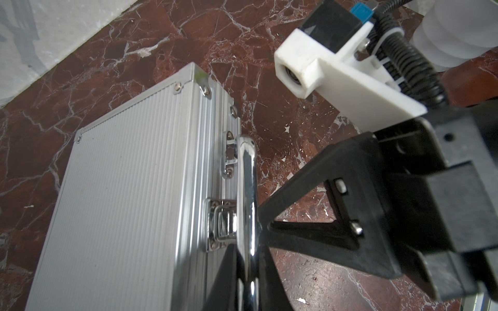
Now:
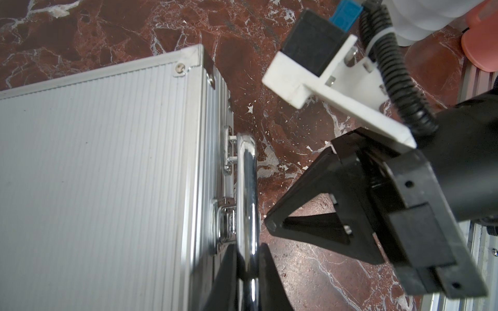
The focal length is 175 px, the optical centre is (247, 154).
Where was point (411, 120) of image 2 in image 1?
moved
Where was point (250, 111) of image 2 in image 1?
[286, 131]
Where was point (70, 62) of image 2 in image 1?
hidden
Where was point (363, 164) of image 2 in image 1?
moved
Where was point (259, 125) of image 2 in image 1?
[295, 143]
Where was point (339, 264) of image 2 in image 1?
[367, 276]
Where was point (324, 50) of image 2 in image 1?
moved
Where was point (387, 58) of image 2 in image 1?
moved
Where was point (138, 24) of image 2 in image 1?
[199, 59]
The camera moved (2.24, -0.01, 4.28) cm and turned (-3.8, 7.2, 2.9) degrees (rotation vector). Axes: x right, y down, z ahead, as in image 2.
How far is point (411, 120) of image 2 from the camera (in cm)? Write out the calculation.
In image 1: it moved, so can't triangulate
Estimated depth: about 8.3 cm
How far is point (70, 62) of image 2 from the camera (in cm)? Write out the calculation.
In image 1: hidden, so can't triangulate
Estimated depth: about 22.8 cm
